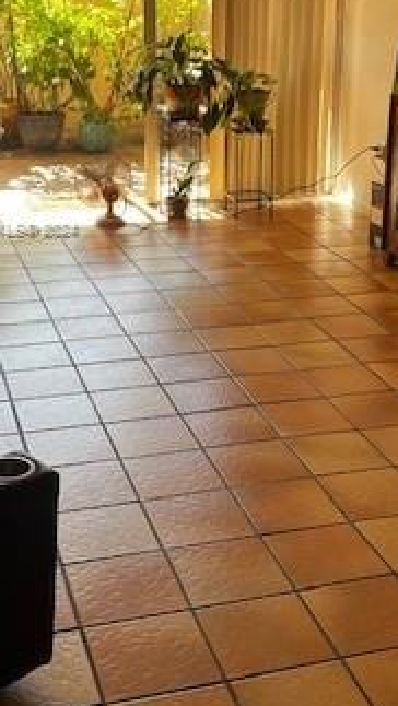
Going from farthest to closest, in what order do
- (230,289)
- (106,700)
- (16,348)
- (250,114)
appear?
(250,114) → (230,289) → (16,348) → (106,700)

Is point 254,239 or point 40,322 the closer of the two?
point 40,322

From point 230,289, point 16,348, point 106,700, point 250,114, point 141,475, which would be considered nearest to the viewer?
point 106,700

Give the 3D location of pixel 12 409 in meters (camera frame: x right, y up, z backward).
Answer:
(-0.61, -0.18, -3.49)

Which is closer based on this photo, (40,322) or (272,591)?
(272,591)

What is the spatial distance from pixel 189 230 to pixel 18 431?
2.63 metres

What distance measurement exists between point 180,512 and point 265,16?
3.94 m

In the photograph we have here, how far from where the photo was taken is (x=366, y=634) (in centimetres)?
244

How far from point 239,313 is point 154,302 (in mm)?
387

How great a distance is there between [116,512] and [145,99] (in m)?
3.37

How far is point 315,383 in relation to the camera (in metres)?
3.75

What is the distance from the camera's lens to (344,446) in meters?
3.29

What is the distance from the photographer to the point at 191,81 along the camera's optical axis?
5579mm

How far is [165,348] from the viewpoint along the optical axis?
4036 millimetres

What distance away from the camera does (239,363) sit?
3918 millimetres

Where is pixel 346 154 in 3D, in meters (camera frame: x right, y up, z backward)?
(0.90, 1.21, -6.28)

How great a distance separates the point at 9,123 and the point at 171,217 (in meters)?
2.33

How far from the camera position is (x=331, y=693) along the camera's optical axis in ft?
7.43

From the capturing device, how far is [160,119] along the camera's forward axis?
6.11 metres

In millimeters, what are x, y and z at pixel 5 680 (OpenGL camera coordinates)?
(-387, -652, -2205)

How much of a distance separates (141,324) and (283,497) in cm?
147

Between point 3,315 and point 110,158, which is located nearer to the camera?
point 3,315

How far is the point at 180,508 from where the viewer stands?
2928 mm
